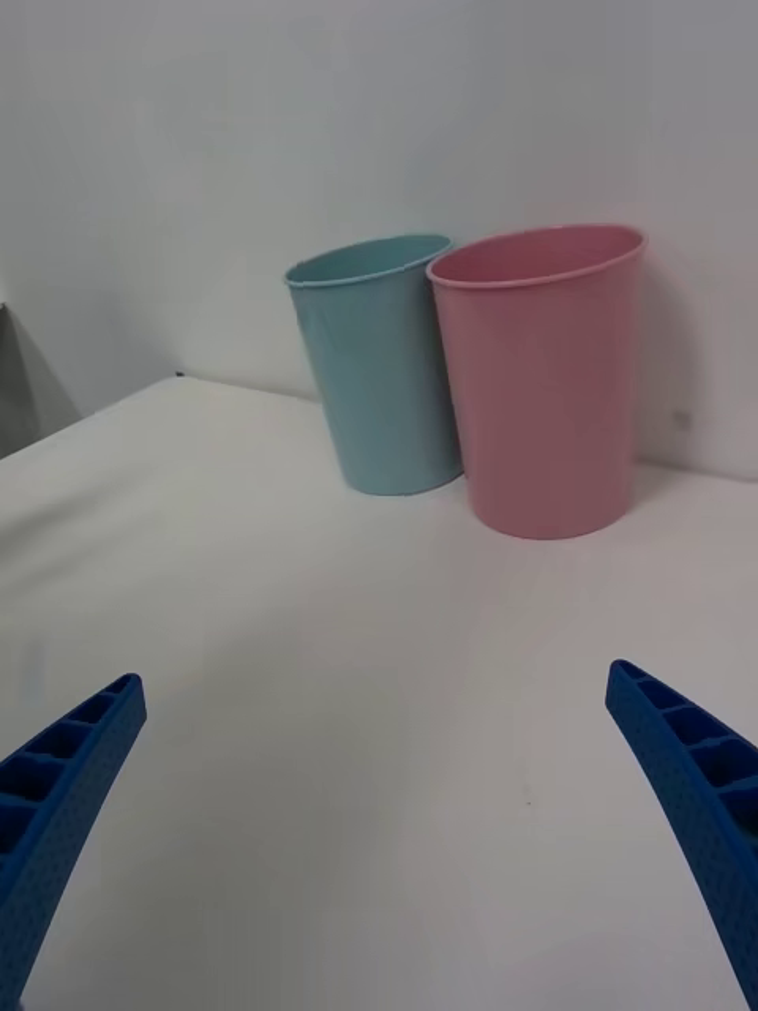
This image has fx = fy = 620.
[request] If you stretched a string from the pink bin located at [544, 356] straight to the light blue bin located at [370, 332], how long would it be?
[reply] approx 16.3 centimetres
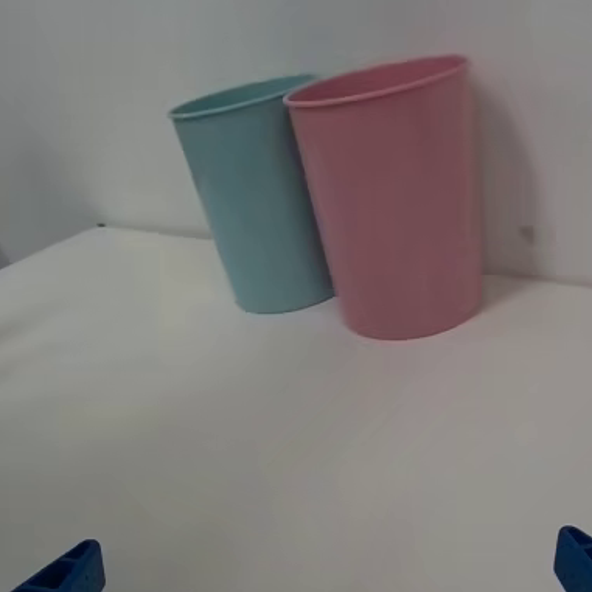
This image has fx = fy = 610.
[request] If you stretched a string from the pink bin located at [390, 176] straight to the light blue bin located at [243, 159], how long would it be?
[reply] approx 16.8 centimetres
